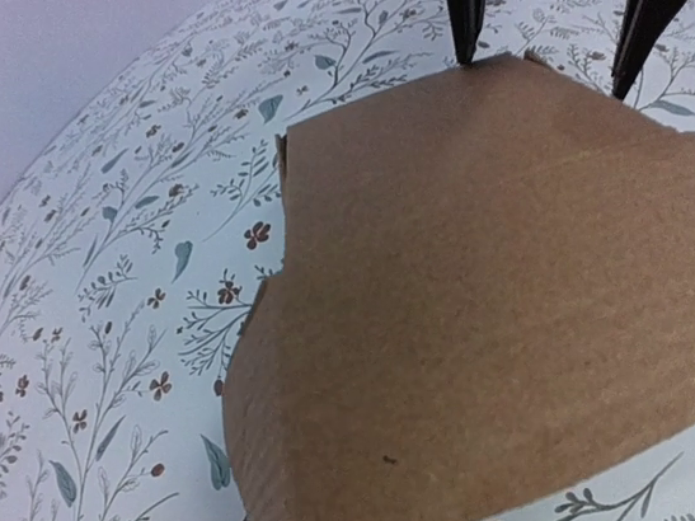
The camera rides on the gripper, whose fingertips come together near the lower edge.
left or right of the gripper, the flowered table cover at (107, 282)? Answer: Left
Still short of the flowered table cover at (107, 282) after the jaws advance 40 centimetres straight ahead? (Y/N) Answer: N
